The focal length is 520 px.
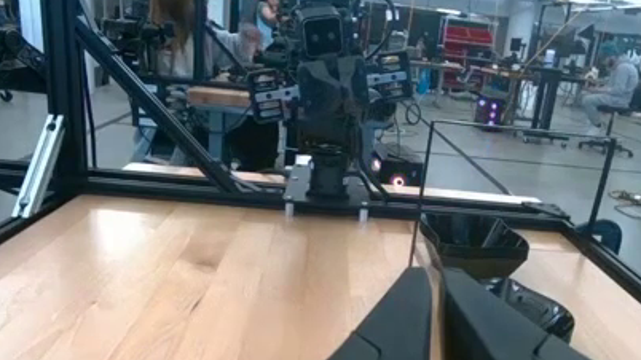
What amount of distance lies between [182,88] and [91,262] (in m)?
1.724

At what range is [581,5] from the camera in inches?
164.59

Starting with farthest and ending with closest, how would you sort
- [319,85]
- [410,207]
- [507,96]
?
1. [507,96]
2. [410,207]
3. [319,85]

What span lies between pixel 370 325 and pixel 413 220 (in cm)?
68.4

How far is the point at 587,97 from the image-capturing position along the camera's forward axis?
13.538 feet

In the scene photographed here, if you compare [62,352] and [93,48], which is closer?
[62,352]

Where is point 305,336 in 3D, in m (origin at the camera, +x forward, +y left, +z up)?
(0.444, 0.012, -0.136)

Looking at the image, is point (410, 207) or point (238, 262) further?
point (410, 207)

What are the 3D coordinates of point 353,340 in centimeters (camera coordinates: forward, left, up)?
(7.2, -0.5, -2.3)

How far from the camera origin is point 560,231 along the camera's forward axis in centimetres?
70.8

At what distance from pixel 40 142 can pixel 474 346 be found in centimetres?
77.0

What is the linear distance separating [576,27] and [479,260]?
4.471 metres

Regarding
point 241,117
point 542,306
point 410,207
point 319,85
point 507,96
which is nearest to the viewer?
point 542,306

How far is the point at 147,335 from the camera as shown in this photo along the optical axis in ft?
1.429

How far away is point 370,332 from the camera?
0.073 metres

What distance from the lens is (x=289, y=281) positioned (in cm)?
54.5

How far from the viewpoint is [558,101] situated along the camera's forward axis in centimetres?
419.4

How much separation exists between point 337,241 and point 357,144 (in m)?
0.144

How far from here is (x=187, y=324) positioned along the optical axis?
45.4 cm

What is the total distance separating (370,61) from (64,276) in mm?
391

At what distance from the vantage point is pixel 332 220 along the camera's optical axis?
72.4 cm

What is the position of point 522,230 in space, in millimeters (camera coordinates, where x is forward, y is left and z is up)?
(713, -289, -71)

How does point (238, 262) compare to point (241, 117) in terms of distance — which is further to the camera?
point (241, 117)
